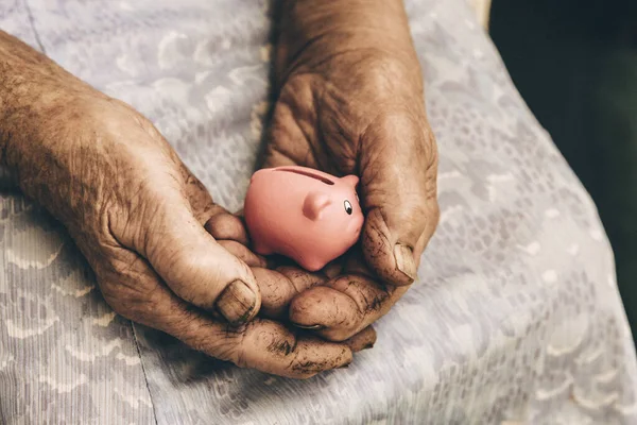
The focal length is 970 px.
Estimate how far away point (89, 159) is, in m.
0.368
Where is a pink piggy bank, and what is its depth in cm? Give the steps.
Location: (303, 215)
Edge pixels: (245, 203), (361, 225)
Size in pixels = √((361 - 245)² + (225 - 203)²) = 118 px
True size ≈ 4.5 cm
Depth = focal length · true size / size in pixels = 970 · 4.5 / 118 = 37.0 cm
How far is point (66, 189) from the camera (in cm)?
37.2
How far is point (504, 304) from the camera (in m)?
0.410
